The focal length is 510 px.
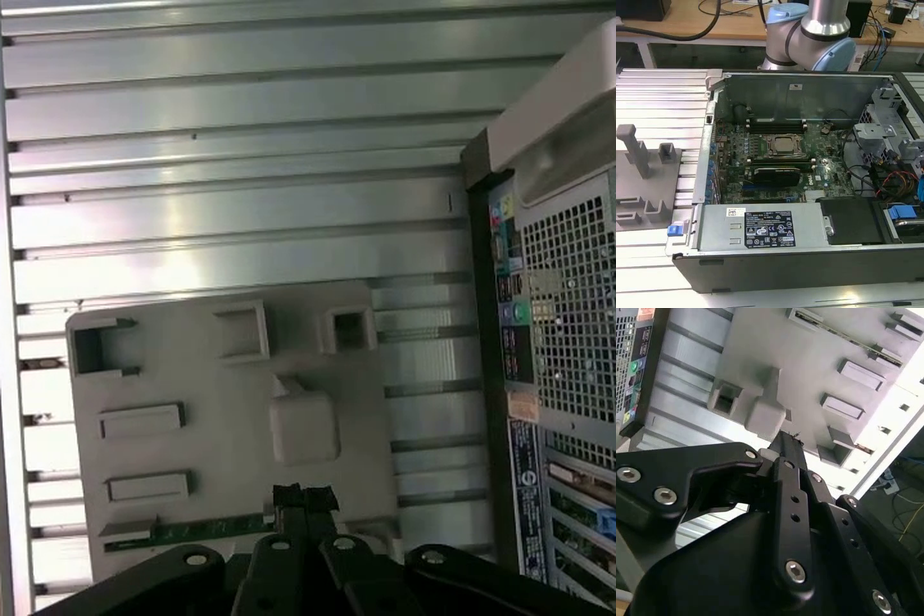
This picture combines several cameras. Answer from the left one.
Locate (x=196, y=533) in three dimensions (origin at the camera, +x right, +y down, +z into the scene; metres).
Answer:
(-0.075, 0.152, 0.335)

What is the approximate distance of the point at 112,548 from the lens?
31.8 cm

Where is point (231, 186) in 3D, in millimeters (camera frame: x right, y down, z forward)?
(-56, -89, 370)

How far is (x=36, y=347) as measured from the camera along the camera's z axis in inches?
13.75

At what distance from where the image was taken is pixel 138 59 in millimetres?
365

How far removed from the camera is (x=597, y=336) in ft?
0.87

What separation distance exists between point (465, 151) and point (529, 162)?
55mm

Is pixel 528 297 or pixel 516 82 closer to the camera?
pixel 528 297

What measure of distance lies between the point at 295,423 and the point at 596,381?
0.16 m

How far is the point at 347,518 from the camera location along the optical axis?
0.36 metres

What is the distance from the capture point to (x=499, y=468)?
35.7cm

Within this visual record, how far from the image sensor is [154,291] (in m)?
0.36

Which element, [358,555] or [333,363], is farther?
[333,363]

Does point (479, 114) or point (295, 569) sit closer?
point (295, 569)

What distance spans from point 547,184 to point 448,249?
8.7 centimetres

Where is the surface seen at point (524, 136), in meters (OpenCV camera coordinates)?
(0.119, -0.095, 0.288)

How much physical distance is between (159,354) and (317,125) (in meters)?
0.20

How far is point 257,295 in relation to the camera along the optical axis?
14.18 inches

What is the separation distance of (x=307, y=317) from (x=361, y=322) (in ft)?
0.14

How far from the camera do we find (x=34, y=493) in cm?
34.4

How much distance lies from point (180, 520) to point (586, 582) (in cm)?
26.0

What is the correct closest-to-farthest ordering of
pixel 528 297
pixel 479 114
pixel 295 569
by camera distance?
pixel 295 569 → pixel 528 297 → pixel 479 114

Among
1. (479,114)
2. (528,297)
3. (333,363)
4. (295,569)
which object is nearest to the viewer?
(295,569)
